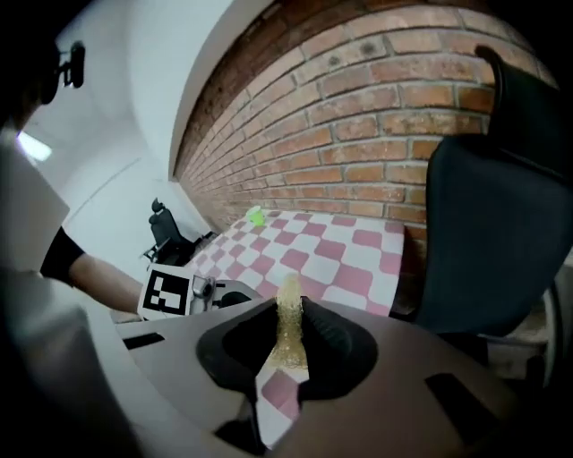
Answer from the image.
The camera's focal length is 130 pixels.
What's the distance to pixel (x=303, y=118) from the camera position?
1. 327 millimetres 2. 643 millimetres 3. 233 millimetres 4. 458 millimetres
1
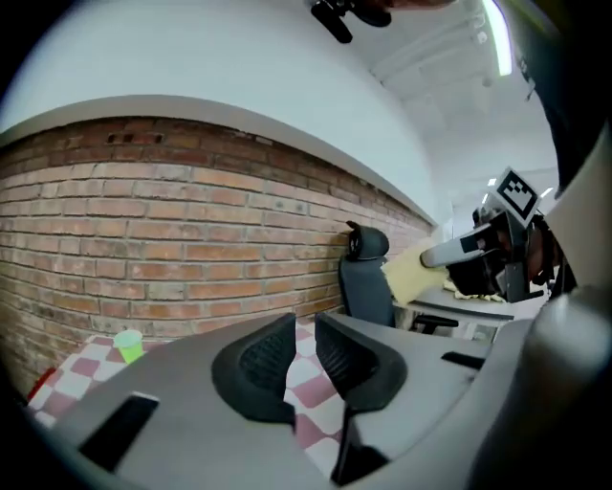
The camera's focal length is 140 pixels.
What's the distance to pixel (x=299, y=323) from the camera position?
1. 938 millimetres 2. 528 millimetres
2
